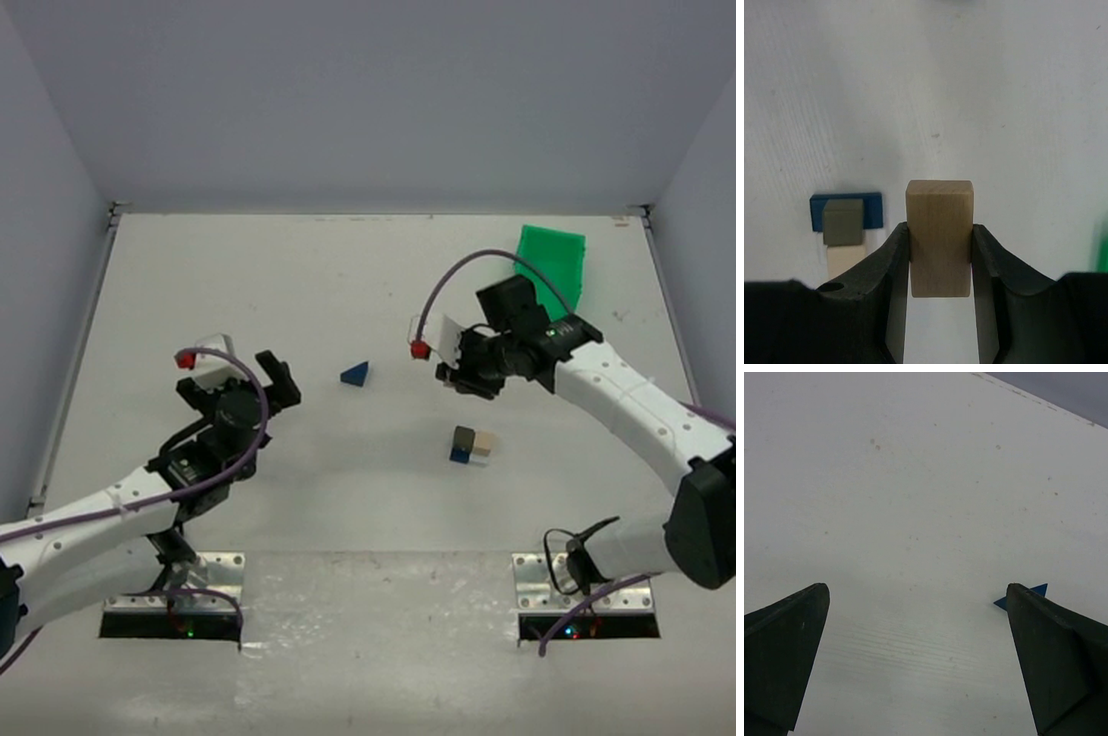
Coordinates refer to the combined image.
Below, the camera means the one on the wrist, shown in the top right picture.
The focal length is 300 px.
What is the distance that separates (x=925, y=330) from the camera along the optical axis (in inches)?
12.33

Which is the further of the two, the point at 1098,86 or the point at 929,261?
the point at 1098,86

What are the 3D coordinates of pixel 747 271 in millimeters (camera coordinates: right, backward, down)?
(-155, -267, 78)

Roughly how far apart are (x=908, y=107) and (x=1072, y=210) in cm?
19.8

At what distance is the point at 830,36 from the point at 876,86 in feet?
0.16

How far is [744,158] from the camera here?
0.807 feet

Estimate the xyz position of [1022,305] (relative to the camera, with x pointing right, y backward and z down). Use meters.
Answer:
(0.015, -0.045, 0.019)

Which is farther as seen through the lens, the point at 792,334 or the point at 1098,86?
the point at 1098,86

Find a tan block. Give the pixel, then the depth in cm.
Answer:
(939, 220), 12.8 cm

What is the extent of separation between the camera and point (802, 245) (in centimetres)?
27.0

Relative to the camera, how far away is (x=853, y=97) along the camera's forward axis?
248 mm

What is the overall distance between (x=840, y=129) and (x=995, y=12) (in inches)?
6.40

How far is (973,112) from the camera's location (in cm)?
26.6

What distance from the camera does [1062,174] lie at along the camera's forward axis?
29.1 cm

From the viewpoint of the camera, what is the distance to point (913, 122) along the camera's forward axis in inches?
10.24

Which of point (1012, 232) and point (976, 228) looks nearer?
point (976, 228)

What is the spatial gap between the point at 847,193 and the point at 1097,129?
24.6 cm

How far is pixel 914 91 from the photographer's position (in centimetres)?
25.3
